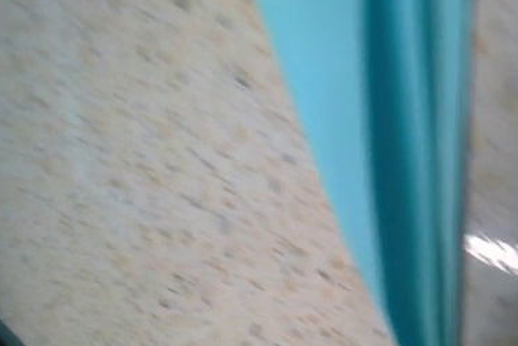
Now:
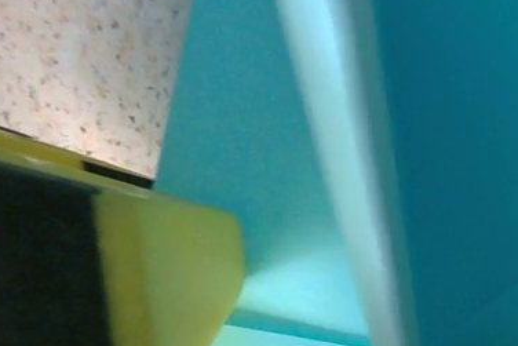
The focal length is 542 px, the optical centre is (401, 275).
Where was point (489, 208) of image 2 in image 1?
out of view
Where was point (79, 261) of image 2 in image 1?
out of view
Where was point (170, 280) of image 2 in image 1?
out of view
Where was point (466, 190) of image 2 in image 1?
out of view
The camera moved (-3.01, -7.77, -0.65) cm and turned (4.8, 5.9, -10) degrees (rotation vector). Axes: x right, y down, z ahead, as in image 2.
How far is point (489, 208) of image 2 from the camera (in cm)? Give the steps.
Same point in image 1: out of view, so can't triangulate
Depth ≈ 8.5 cm
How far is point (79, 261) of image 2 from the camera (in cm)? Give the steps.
Same point in image 1: out of view, so can't triangulate
Depth ≈ 6.0 cm
